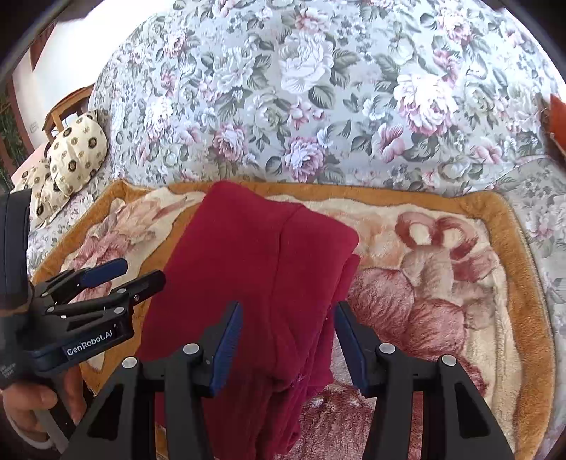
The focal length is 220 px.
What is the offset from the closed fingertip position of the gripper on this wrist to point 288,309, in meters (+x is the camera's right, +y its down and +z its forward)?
(0.002, 0.004, 0.018)

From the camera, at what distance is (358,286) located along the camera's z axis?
224mm

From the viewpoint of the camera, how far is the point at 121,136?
461 millimetres

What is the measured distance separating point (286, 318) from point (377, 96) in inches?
14.43

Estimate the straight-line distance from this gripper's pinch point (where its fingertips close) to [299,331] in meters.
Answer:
0.02

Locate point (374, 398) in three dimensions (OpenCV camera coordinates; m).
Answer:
(0.079, 0.131, 0.149)

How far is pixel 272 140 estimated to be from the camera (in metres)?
0.36

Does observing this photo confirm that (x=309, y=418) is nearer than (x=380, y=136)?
Yes

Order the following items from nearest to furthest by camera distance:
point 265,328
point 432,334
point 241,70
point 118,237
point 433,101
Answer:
point 265,328, point 432,334, point 433,101, point 241,70, point 118,237

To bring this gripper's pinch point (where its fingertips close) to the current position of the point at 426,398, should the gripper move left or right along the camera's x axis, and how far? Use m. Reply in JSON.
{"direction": "right", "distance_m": 0.056}

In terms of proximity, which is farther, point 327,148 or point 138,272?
point 327,148

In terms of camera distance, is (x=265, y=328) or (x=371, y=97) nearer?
(x=265, y=328)

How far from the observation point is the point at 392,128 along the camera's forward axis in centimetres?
28.9

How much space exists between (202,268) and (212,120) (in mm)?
354

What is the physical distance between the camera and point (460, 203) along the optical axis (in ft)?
0.94

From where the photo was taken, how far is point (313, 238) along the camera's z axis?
0.19 metres

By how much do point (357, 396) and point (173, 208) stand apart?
1.461 ft

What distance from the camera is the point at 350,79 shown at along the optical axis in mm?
276

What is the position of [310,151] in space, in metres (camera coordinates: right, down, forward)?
(0.045, -0.176, 0.357)

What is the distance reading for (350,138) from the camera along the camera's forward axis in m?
0.32

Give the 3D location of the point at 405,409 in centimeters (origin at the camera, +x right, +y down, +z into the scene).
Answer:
(3.6, 4.7, 4.5)

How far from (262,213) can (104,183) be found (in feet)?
2.14

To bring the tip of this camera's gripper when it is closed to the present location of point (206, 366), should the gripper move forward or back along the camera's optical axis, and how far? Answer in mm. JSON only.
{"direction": "back", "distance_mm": 61}

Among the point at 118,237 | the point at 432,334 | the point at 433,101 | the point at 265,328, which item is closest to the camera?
the point at 265,328

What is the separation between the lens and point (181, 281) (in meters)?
0.18

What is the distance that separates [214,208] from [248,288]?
117 mm

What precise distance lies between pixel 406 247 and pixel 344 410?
0.20m
